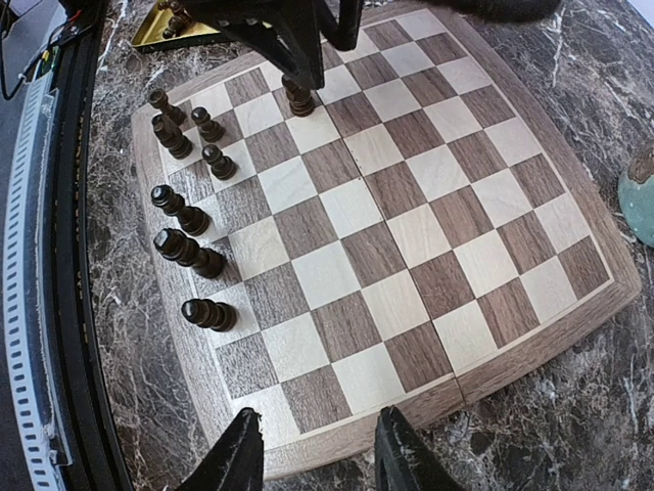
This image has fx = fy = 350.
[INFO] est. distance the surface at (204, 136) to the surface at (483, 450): 27.3 cm
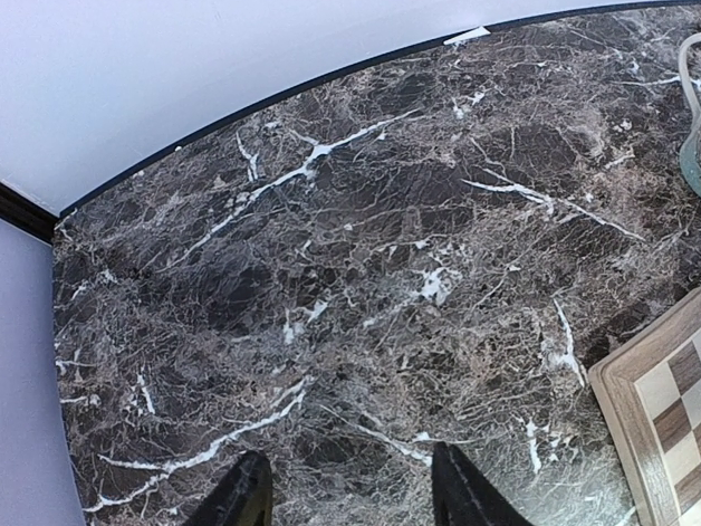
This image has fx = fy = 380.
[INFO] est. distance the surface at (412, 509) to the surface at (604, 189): 30.4 cm
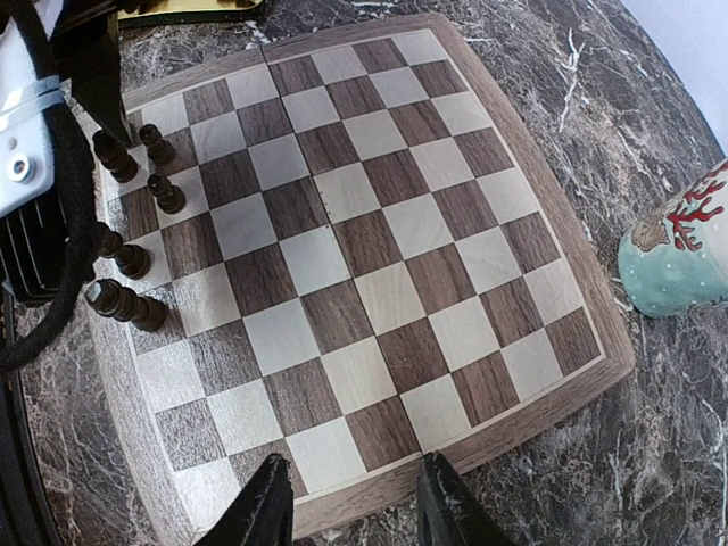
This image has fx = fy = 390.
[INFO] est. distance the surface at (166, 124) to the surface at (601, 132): 33.7 cm
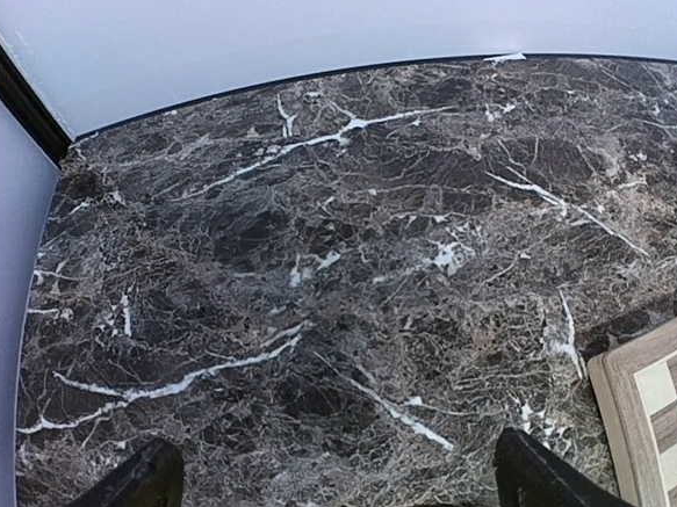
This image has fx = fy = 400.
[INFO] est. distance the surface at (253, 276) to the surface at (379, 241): 10.2 cm
